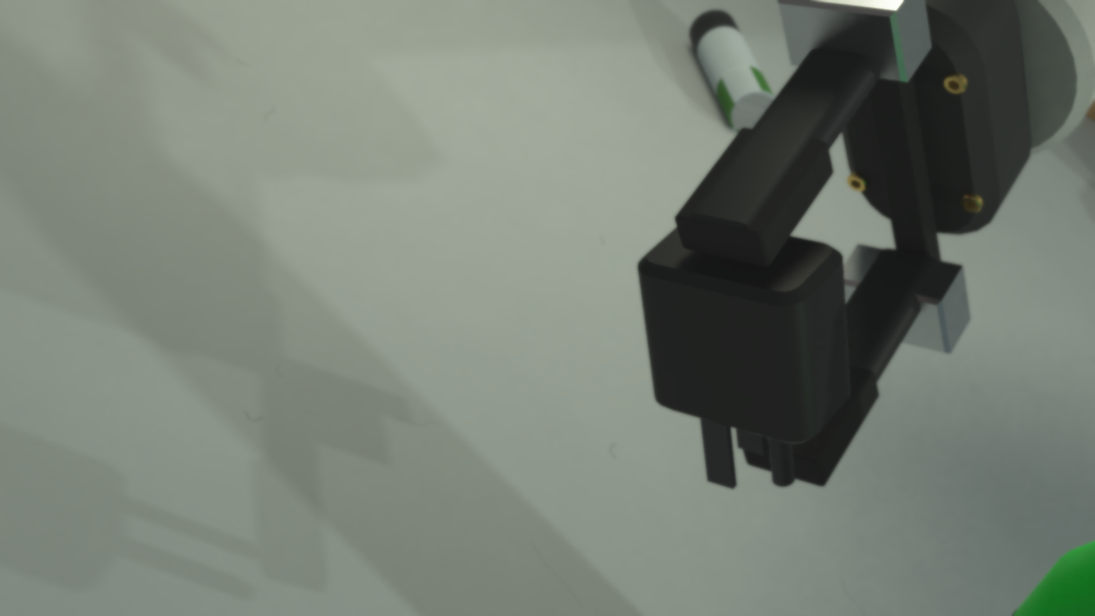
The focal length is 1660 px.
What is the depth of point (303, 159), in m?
0.519
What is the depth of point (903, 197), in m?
0.377
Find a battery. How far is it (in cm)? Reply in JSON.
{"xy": [730, 68], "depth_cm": 68.5}
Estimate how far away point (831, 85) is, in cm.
32.9
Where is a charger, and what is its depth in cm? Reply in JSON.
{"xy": [748, 347], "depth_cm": 31.3}
